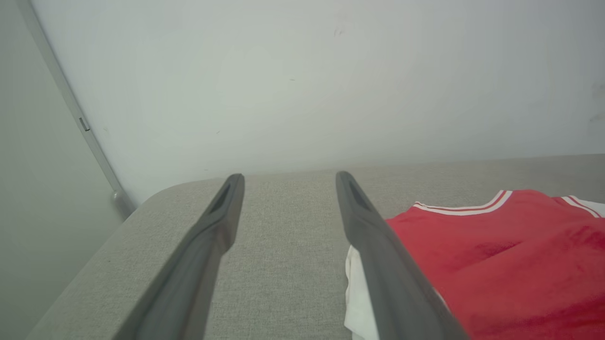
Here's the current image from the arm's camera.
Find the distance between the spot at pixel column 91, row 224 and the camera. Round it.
0.57 m
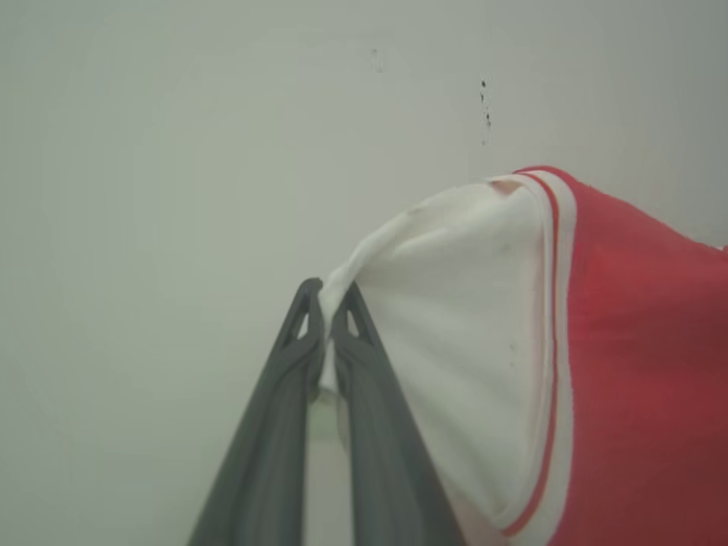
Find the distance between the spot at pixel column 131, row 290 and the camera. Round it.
0.28 m
